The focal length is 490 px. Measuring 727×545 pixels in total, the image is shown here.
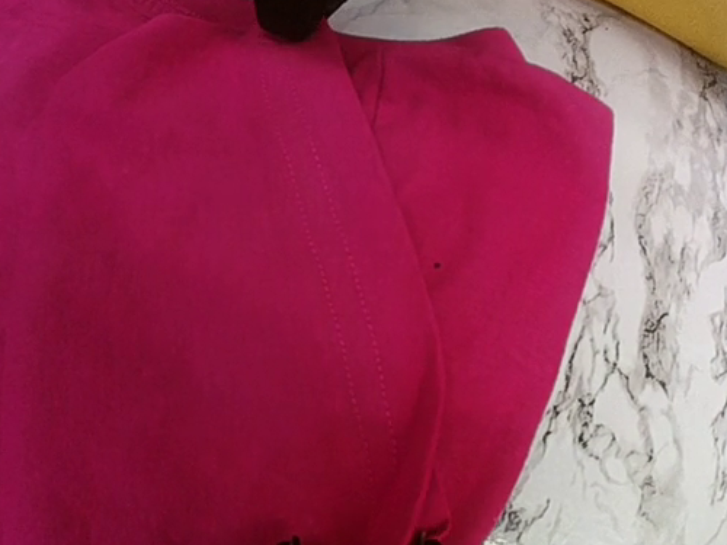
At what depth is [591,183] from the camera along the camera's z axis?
13.1cm

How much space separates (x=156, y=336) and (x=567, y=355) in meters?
0.107

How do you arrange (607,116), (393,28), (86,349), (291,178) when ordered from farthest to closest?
(393,28)
(607,116)
(291,178)
(86,349)

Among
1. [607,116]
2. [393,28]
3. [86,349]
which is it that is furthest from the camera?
[393,28]

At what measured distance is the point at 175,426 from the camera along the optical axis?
0.321ft

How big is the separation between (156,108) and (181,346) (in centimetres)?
6.7

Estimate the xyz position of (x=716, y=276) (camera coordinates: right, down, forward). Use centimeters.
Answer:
(12.8, -0.1, 14.7)

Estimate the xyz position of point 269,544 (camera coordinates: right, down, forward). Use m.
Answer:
(-0.020, 0.059, 0.094)

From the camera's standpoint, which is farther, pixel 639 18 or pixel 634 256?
pixel 639 18

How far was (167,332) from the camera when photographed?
10.5cm

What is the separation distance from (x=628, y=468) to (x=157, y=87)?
173mm

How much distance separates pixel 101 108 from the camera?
120mm

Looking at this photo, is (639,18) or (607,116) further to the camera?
(639,18)

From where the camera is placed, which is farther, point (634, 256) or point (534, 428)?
point (634, 256)

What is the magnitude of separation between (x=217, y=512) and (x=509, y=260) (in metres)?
0.091

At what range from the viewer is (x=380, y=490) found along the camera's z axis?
0.100m

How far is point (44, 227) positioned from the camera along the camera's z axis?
109 millimetres

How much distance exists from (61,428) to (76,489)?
0.014m

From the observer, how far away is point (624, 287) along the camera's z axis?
139mm

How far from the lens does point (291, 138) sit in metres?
0.124

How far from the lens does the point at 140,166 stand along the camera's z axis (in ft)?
0.385

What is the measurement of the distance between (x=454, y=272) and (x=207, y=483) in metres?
0.075

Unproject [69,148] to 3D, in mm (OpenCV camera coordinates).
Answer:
(-80, -35, 116)
